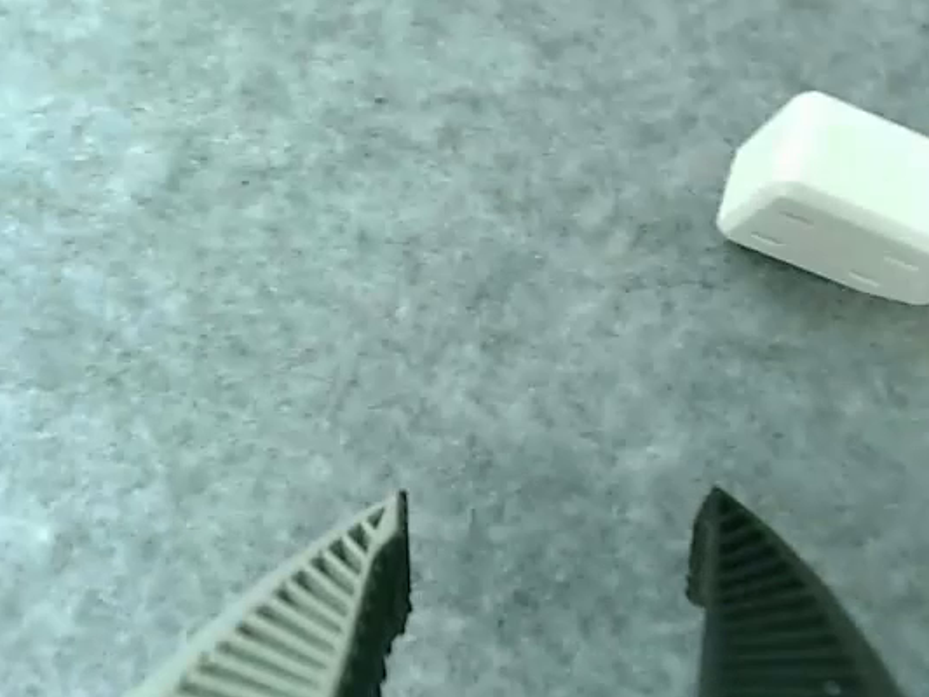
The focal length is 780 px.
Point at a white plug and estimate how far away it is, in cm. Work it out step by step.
Location: (844, 194)
Opposite edges: (853, 288), (914, 130)
Size in pixels = sqrt((914 - 853)^2 + (288 - 130)^2) = 169 px
True size ≈ 3.2 cm
Depth = focal length * true size / size in pixels = 780 * 3.2 / 169 = 14.8 cm
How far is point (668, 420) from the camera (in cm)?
16.3
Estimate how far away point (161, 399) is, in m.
0.161
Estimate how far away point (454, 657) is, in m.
0.154
